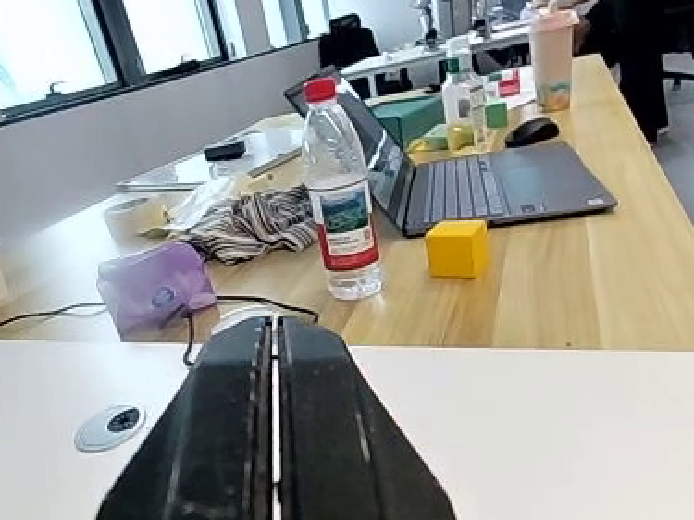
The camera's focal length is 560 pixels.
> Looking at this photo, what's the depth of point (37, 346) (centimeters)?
60.0 centimeters
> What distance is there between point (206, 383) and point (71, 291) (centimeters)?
84.2 centimeters
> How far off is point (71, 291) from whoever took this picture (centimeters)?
81.1 centimeters
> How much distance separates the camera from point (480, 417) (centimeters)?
37.6 centimeters
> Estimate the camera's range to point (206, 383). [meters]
0.072 meters
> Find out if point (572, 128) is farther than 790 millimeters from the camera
Yes
